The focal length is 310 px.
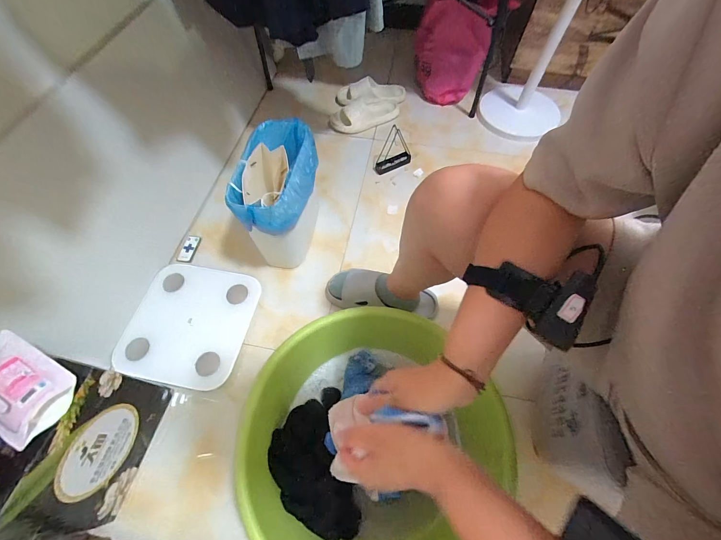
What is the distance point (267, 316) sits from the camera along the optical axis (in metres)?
0.779

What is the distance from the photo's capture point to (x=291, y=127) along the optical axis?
72.1 cm

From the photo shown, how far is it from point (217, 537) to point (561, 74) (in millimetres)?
1675

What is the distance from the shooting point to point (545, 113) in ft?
3.668

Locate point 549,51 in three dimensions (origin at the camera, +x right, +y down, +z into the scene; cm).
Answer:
(60.2, -69.7, 99.5)

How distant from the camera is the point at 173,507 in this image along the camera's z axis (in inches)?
24.01

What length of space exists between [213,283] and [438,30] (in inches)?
41.92

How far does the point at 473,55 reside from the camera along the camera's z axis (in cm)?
110.3

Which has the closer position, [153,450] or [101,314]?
[153,450]

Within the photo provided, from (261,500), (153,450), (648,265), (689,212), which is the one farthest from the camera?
(153,450)

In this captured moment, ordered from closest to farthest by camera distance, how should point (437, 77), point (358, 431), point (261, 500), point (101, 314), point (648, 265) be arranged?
point (648, 265)
point (358, 431)
point (261, 500)
point (101, 314)
point (437, 77)

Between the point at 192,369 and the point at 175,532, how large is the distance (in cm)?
30.0

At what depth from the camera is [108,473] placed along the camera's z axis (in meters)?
0.557

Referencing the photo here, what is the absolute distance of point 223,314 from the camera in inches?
30.46

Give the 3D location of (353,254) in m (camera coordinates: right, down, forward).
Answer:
(-0.019, -0.042, 0.851)

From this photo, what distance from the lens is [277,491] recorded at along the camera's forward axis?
1.773ft

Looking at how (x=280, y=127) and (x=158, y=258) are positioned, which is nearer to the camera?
(x=280, y=127)

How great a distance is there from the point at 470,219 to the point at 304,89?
3.812 ft

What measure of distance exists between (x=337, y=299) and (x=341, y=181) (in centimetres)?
46.6

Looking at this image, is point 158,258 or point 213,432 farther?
point 158,258

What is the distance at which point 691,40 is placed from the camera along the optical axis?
0.582 ft

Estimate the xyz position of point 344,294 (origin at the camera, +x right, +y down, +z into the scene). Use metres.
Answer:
(-0.042, 0.062, 0.780)

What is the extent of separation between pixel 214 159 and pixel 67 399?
30.43 inches
